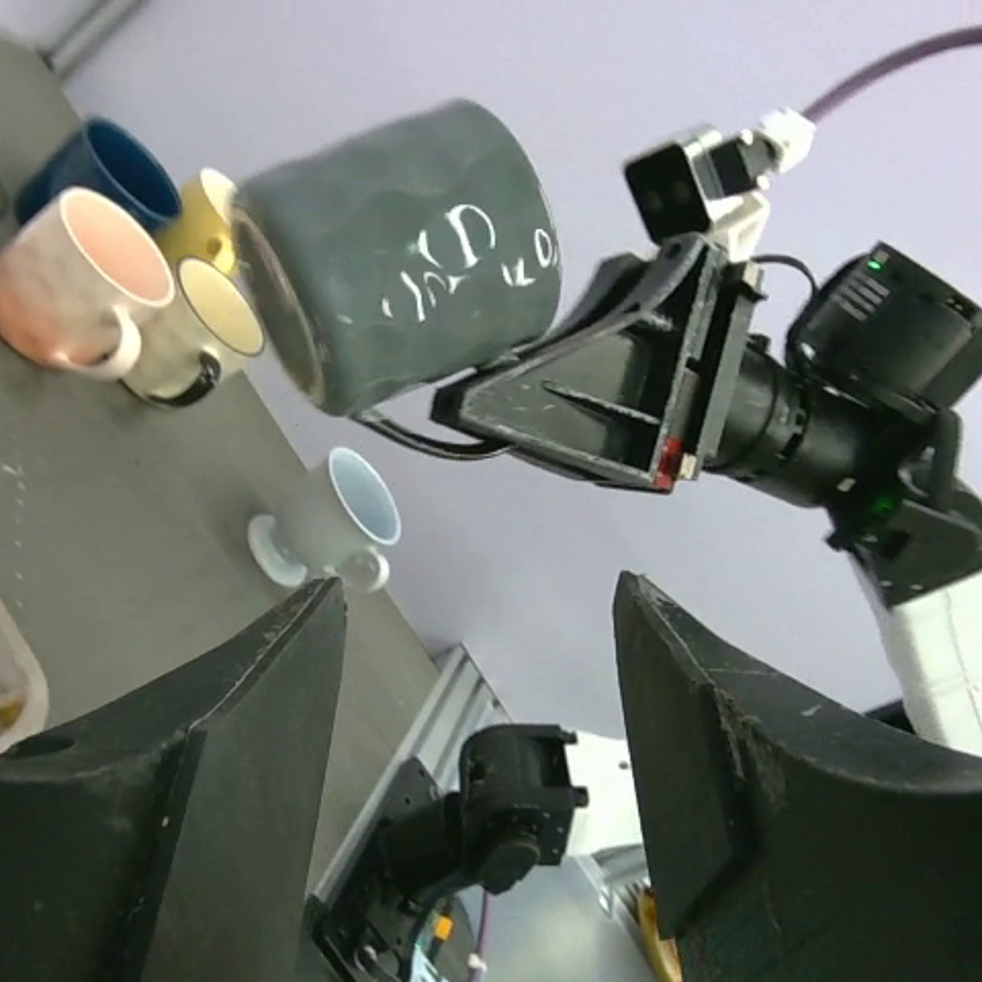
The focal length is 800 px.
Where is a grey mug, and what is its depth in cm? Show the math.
Location: (399, 254)
Opposite edges: (259, 312), (544, 200)
Size in the image = √((544 - 259)² + (312 - 200)²) = 306 px
Actual size ≈ 10.1 cm
Distance from the camera = focal length × actual size / size in the image = 800 × 10.1 / 306 = 26.4 cm
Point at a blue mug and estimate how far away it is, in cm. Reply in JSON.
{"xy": [103, 158], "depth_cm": 59.7}
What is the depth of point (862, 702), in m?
0.779
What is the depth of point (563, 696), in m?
0.851
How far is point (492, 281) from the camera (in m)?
0.258
